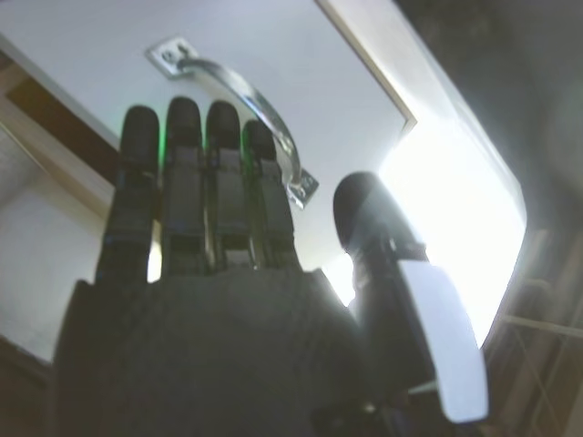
> How far into the scene is the spot at column 35, row 223, counting from the camera? I need it in millimeters.
From the lens, the spot at column 35, row 223 is about 339 mm away.
> What's the range from the camera to the spot at column 35, row 237? I need it in millimeters.
The distance from the camera to the spot at column 35, row 237 comes out to 338 mm.
> Give me the range from the camera to the spot at column 48, row 202. I need it in millimeters.
The spot at column 48, row 202 appears at a camera distance of 347 mm.
> how far is it the spot at column 48, row 202 to the spot at column 35, row 237
I need it in millimeters.
The spot at column 48, row 202 and the spot at column 35, row 237 sit about 45 mm from each other.
